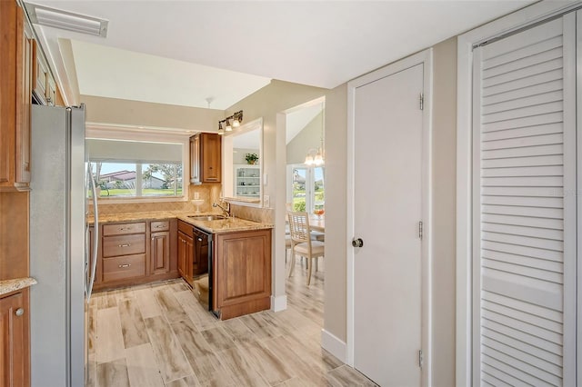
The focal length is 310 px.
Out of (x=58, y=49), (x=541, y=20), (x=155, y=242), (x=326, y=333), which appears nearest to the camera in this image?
(x=541, y=20)

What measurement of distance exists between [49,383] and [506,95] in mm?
2725

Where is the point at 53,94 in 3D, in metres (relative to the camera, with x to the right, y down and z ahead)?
(-1.75, -0.73, 2.28)

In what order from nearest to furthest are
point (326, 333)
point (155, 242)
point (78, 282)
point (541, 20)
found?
point (541, 20)
point (78, 282)
point (326, 333)
point (155, 242)

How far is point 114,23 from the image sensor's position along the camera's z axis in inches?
59.8

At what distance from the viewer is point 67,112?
1.68 m

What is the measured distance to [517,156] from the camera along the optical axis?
144cm

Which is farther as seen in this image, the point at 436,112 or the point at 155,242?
the point at 155,242

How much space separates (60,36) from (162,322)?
257 cm

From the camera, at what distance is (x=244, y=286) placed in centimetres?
328

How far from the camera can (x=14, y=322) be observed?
1469 mm

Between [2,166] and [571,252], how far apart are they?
7.74ft

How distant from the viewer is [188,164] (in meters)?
5.14

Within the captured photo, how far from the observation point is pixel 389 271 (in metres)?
2.08

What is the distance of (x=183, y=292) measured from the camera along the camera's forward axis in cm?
399

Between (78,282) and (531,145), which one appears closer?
(531,145)

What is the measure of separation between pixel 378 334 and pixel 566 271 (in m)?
1.22

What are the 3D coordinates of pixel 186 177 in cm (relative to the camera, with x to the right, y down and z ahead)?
(-173, -26, 514)

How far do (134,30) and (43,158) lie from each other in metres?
0.82

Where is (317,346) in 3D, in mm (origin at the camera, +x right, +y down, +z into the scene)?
(230, 1315, 2664)

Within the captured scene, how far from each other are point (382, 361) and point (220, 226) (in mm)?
2031

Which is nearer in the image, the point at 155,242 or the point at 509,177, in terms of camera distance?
the point at 509,177

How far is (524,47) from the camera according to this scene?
1.41 m
